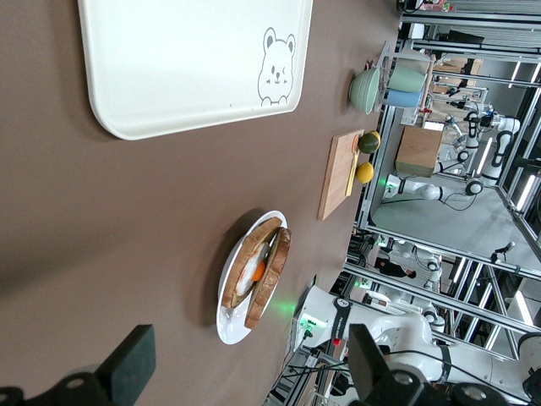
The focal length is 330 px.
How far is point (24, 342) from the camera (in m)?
0.23
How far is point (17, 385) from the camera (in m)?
0.24
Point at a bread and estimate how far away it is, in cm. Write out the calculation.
Location: (264, 289)
Endpoints: (247, 327), (289, 230)
Span in the image = sqrt((289 - 247)^2 + (327 - 230)^2) = 106 px
True span ≈ 15.8 cm
Distance from the camera = focal length * true span / span in the image = 330 * 15.8 / 106 = 49.2 cm
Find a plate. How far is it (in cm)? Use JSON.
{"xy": [230, 319], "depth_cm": 51.7}
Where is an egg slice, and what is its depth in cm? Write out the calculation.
Location: (245, 283)
Endpoints: (239, 295), (264, 243)
Span in the image = sqrt((264 - 239)^2 + (295 - 243)^2) = 58 px
True span ≈ 8.7 cm
Distance from the camera = focal length * true span / span in the image = 330 * 8.7 / 58 = 49.5 cm
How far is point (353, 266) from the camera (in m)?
1.74
